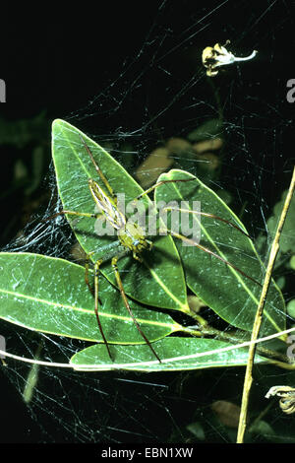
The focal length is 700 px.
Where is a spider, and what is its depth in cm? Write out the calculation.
Location: (128, 238)
Endpoints: (79, 134), (159, 361)
Span in pixels = √((159 − 79)² + (361 − 134)²) = 241 px
Actual span ≈ 5.3 cm
Distance from the camera = focal length × actual span ÷ span in pixels = 700 × 5.3 ÷ 241 = 15.4 cm
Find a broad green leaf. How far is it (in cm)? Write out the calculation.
Location: (167, 355)
Endpoints: (71, 359), (264, 359)
Span in pixels = 264 − 71 = 193 px
Actual span ≈ 4.0 cm
Distance from the camera = focal length × actual span ÷ span in pixels = 700 × 4.0 ÷ 193 = 14.5 cm
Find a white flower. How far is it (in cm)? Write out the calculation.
Location: (220, 58)
Endpoints: (202, 61), (257, 52)
Span in pixels = √((257 − 202)² + (61 − 52)²) = 56 px
Actual span ≈ 1.3 cm
Distance from the camera = focal length × actual span ÷ span in pixels = 700 × 1.3 ÷ 56 = 16.2 cm
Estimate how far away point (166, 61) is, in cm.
17.2
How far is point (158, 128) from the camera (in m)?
0.171
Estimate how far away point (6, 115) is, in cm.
19.9
